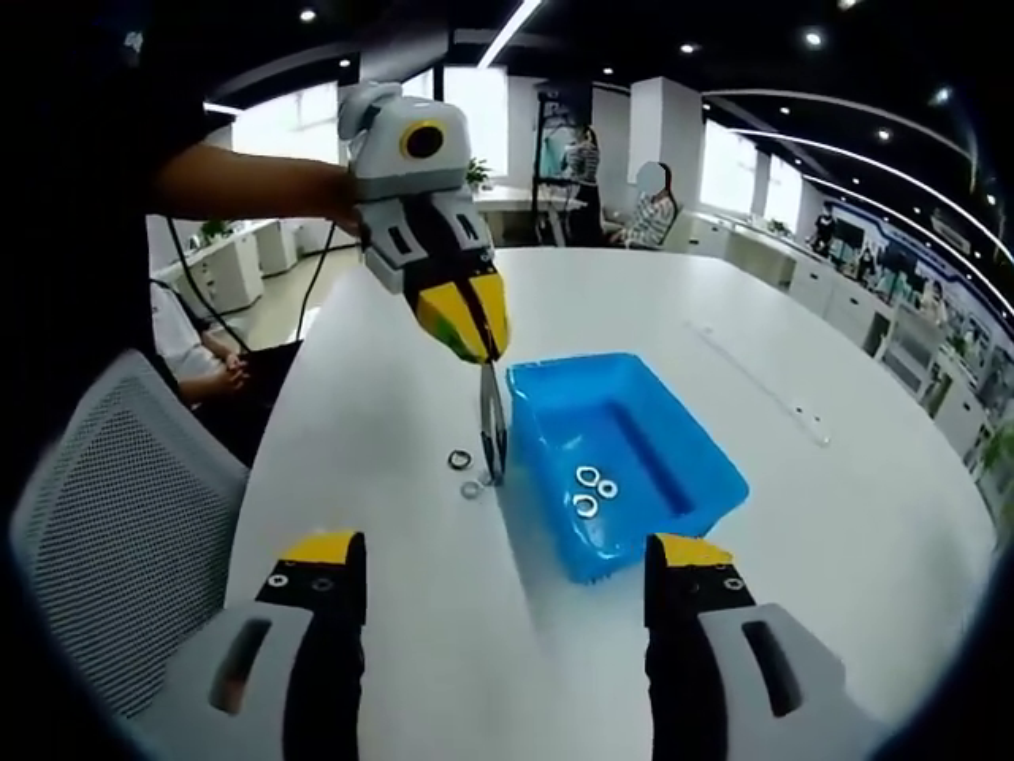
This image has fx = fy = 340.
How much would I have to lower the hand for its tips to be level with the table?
7 centimeters

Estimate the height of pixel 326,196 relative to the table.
19 centimeters

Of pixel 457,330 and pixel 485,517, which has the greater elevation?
pixel 457,330

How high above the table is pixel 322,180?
21 centimeters

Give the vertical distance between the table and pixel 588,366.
4 centimeters

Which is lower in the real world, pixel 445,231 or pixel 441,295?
pixel 441,295

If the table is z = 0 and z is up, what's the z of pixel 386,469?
0 centimeters

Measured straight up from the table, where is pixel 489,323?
12 centimeters

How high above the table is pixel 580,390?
2 centimeters

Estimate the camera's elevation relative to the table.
20 centimeters

